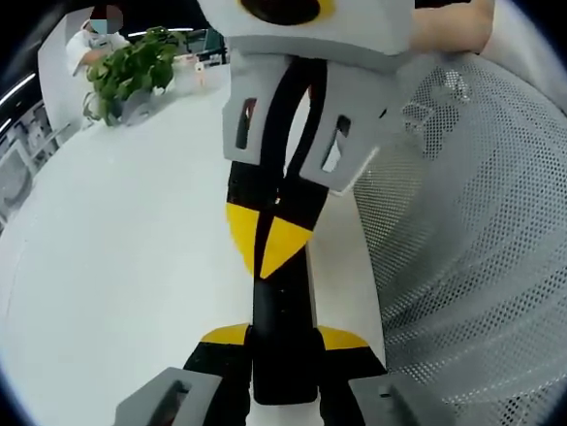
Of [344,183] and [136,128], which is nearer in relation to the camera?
[344,183]

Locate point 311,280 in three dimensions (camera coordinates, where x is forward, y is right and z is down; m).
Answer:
(0.128, 0.018, 0.044)

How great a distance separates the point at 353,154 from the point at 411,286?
0.763 feet

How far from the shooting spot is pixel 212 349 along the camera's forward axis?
6.9 cm

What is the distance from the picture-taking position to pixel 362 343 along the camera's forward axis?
7.2cm

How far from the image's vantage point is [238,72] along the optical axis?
8.3cm

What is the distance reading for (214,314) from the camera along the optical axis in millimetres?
123

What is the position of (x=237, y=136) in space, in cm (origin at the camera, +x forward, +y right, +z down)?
(9.6, -2.3, -3.8)

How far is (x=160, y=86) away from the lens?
0.47 metres

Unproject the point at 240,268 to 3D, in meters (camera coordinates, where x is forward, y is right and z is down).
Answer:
(0.149, -0.033, 0.042)

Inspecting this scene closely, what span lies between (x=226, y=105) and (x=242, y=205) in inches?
2.10

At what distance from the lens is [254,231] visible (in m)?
0.11

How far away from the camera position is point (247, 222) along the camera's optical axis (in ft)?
0.35

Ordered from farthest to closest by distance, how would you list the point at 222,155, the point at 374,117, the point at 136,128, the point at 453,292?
the point at 136,128 → the point at 222,155 → the point at 453,292 → the point at 374,117

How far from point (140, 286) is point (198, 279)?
0.06m

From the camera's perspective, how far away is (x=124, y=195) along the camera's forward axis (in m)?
0.21

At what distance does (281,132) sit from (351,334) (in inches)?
4.17

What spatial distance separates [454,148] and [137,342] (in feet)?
1.16

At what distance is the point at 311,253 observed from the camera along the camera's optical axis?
0.533 feet

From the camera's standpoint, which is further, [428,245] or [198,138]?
[198,138]

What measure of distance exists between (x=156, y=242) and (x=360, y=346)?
0.588ft

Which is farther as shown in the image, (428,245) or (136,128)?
(136,128)

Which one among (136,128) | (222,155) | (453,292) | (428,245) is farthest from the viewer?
(136,128)
